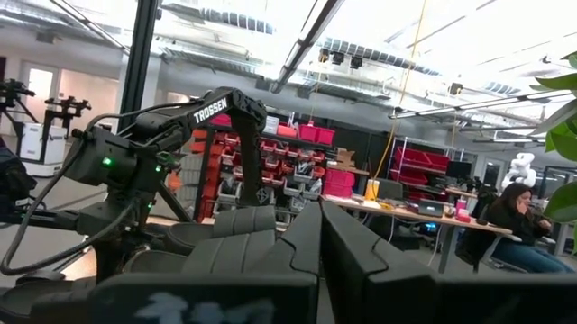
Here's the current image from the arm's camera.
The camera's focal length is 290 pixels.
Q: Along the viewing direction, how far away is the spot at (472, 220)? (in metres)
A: 2.50 m
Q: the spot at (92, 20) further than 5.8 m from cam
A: no
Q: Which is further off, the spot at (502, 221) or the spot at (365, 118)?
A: the spot at (365, 118)
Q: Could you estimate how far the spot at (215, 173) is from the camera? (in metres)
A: 2.43 m
